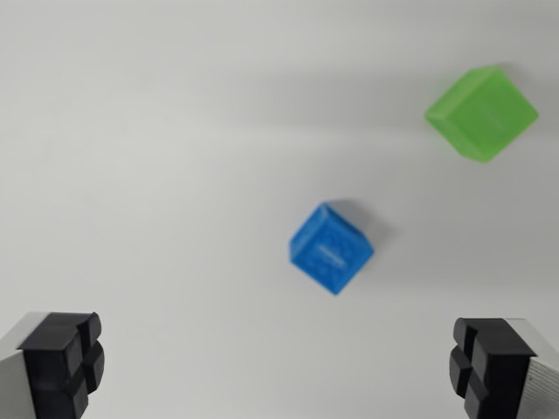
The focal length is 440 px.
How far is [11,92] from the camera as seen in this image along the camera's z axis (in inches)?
15.77

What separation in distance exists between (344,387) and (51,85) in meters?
0.41

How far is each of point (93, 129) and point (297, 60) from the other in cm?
19.6

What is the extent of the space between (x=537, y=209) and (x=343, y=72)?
0.22 meters

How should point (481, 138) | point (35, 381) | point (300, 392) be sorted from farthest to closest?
point (300, 392) → point (481, 138) → point (35, 381)

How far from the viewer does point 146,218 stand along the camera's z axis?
1.404 ft

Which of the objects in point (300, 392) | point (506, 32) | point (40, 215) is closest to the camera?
point (506, 32)

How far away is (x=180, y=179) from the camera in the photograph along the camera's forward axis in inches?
16.45

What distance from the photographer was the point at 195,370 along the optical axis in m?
0.47

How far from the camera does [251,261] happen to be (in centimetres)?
43.7

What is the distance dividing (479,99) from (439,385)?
29.6 cm

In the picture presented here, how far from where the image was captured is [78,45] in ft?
1.28

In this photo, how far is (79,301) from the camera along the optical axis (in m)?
0.45

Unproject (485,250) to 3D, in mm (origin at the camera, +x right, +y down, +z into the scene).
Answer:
(192, 39, 430)

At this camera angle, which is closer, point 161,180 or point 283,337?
point 161,180

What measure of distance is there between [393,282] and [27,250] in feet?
1.19

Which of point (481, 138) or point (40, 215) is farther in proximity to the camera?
point (40, 215)

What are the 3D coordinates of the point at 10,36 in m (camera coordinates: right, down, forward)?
(-0.242, -0.153, 0.389)

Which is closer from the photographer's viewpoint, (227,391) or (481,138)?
(481,138)

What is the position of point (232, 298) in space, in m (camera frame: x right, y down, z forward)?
(-0.054, 0.089, 0.447)

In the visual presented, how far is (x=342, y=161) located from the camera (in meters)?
0.41

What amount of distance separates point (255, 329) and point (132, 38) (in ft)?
0.98

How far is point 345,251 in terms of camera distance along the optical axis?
38.2 cm
